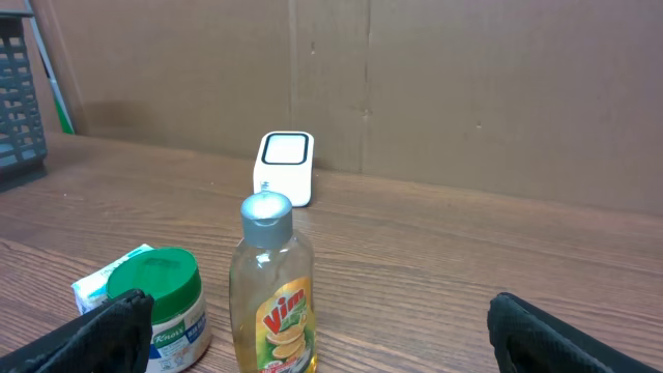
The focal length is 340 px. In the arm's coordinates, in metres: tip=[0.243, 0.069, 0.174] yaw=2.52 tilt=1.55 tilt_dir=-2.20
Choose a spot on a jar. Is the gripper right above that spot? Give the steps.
Jar: pixel (160, 273)
Going straight down, the gripper lands: below the image
Gap right in the image ≈ -0.132 m
Gap up in the image ≈ 0.137 m
Image right, in the arm's axes = (cos(yaw), sin(yaw)) = (cos(2.52), sin(2.52)) = (-0.813, 0.582)
Image up, in the arm's axes = (-sin(yaw), cos(yaw)) = (-0.582, -0.813)
Move = gap right × image right + gap up × image up = -0.132 × (-0.813, 0.582) + 0.137 × (-0.582, -0.813) = (0.028, -0.188) m
Target = tip + move = (0.243, 0.069) + (0.028, -0.188) = (0.271, -0.119) m
Length of the move = √(0.028² + (-0.188)²) = 0.190 m
Lined up (within 0.02 m)? 0.190 ≥ 0.02, so no
